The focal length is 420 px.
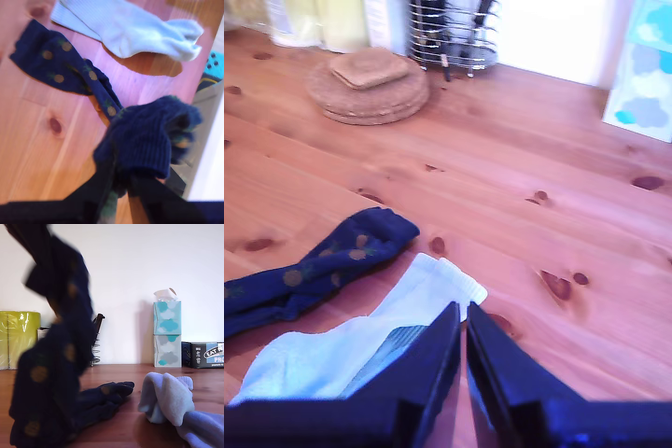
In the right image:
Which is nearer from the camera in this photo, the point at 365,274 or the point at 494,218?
the point at 365,274

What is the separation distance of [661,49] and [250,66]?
25.91 inches

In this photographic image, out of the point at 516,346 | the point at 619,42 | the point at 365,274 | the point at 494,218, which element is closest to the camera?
the point at 516,346

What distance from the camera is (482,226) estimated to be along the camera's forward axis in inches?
18.63

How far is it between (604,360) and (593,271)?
9.7 centimetres

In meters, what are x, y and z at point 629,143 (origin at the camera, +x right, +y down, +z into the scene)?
(0.255, -0.113, 0.592)

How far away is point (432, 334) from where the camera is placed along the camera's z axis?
0.106 m

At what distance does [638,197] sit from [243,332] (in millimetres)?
450

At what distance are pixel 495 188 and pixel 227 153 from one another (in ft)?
1.171

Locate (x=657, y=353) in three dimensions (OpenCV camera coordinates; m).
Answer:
(0.181, 0.112, 0.362)

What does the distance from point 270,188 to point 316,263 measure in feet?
0.608

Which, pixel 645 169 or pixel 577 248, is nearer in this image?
pixel 577 248

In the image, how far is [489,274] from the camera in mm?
425

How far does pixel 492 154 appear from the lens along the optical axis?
572mm

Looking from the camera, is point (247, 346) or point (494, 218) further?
point (494, 218)

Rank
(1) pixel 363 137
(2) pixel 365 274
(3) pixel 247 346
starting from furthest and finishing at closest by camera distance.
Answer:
(1) pixel 363 137, (2) pixel 365 274, (3) pixel 247 346

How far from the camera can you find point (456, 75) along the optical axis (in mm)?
740

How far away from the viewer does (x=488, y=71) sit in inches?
29.49

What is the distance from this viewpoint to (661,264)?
1.421 ft

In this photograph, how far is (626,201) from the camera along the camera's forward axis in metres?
0.505

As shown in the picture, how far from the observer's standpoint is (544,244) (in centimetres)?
45.4

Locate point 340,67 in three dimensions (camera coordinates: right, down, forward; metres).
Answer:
(-0.164, -0.238, 0.649)
